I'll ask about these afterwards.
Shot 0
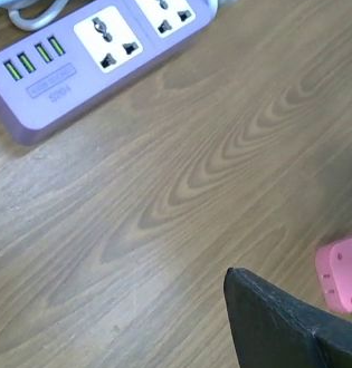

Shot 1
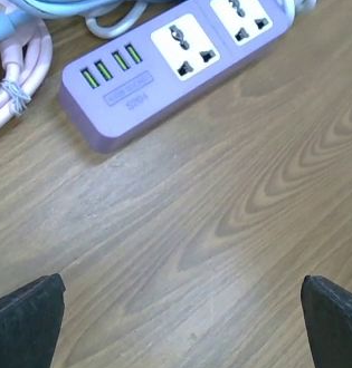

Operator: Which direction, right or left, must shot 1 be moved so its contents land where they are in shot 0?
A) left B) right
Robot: A)
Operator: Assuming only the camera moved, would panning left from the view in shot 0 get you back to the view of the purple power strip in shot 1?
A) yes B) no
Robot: A)
